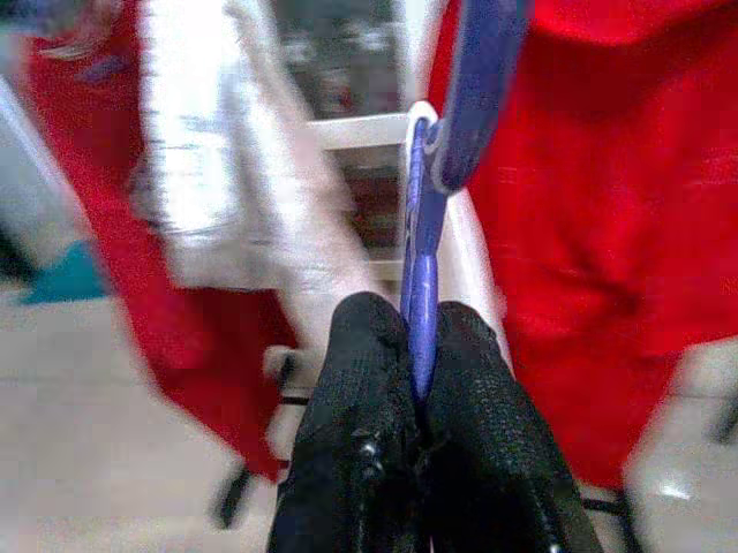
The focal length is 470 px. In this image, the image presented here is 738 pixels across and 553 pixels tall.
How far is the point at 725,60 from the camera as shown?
11.29 inches

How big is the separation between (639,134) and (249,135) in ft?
0.98

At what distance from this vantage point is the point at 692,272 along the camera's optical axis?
0.35 m

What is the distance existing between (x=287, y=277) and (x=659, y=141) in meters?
0.31

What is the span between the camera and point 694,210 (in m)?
0.33

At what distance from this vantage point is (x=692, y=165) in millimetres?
322

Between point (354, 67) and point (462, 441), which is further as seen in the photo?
point (354, 67)

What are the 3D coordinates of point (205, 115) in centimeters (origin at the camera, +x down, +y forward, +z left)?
(-11.9, 35.1, 12.1)

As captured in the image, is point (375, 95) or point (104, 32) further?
point (375, 95)

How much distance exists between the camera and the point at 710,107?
30.2 centimetres

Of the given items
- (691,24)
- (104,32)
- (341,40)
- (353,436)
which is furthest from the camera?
(341,40)

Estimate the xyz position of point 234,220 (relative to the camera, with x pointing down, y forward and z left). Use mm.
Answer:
(-46, 416, 117)

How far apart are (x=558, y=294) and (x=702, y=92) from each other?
235 millimetres

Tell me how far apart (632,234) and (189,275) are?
39.9 centimetres

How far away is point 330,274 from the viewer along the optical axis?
16.59 inches

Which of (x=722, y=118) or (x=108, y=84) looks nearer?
(x=722, y=118)

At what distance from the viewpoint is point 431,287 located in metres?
0.08

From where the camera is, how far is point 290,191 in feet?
1.28

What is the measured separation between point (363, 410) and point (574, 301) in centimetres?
47.2

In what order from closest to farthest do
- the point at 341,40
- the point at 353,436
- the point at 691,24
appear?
the point at 353,436 → the point at 691,24 → the point at 341,40

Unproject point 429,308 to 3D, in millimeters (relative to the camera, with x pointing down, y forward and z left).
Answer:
(6, 79, -11)

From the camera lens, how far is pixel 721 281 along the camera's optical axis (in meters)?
0.34

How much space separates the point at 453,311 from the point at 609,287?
407mm
